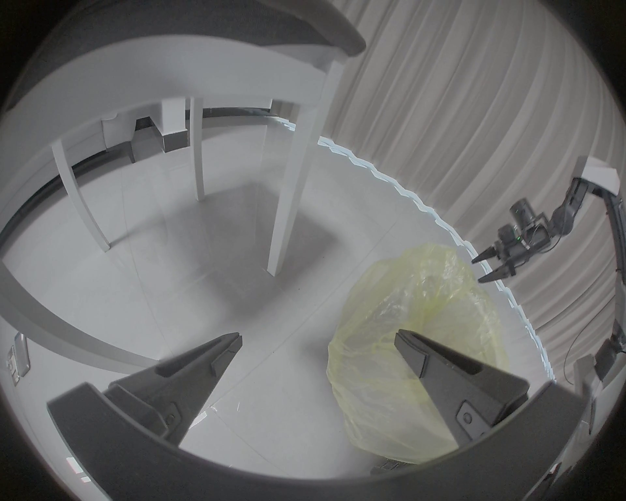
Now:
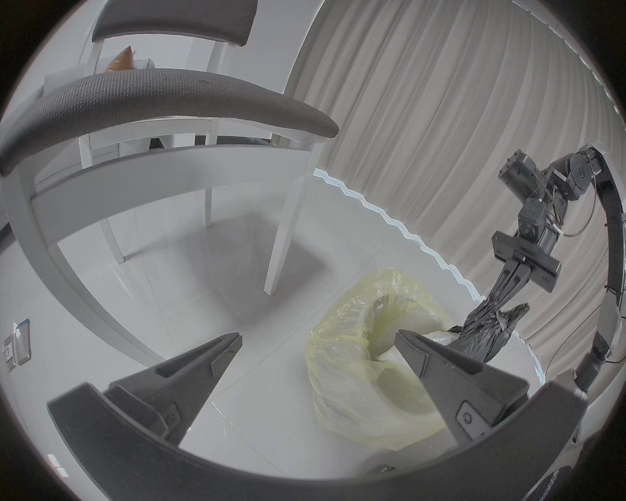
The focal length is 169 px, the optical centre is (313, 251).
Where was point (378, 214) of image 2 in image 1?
[390, 185]
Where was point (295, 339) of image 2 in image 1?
[307, 327]
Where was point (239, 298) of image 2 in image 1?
[238, 281]
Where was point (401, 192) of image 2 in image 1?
[415, 162]
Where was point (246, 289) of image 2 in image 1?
[247, 270]
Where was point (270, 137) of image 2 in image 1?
[270, 105]
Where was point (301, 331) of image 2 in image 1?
[313, 317]
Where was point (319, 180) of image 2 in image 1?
[324, 148]
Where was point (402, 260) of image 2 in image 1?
[418, 234]
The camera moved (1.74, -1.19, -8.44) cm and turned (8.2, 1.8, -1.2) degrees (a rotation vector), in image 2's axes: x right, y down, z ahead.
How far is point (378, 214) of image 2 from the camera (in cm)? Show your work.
Match in image 1: (390, 185)
Lens distortion: too large to triangulate
Depth by eye ≈ 133.1 cm
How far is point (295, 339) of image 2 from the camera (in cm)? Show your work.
Match in image 1: (307, 327)
Lens distortion: too large to triangulate
Depth by eye ≈ 41.4 cm
